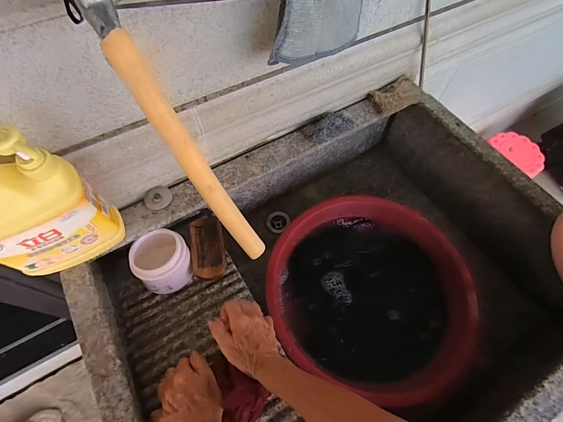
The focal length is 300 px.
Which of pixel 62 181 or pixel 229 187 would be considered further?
pixel 229 187

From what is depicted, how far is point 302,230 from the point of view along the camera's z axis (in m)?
0.638

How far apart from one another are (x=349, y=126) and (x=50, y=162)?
19.36 inches

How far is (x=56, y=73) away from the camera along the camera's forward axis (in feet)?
1.078

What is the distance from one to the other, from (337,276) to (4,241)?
0.517 m

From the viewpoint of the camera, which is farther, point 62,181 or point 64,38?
point 62,181

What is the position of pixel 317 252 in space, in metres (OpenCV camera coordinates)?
(0.075, 0.087, 0.632)

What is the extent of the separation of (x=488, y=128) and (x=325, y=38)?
1238 millimetres

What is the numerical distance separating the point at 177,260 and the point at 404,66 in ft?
1.983

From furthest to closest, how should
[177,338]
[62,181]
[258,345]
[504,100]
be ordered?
[504,100] → [177,338] → [258,345] → [62,181]

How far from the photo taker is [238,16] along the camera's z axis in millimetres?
383

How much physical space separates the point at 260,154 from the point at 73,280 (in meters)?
0.378

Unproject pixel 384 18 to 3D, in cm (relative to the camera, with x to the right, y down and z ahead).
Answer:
(17.4, -32.6, 51.6)

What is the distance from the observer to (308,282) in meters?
0.609

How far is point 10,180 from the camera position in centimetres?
32.1

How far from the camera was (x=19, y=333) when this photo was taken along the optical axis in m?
0.884

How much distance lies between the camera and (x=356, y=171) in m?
0.834

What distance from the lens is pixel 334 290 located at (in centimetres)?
60.1

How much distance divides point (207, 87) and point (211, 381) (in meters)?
0.411

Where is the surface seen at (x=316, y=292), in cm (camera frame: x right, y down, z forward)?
(6.9, 16.1, 60.2)

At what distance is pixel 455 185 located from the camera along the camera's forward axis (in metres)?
0.699

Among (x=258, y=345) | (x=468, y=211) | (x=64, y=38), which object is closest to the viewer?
(x=64, y=38)

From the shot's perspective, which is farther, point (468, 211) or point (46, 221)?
point (468, 211)
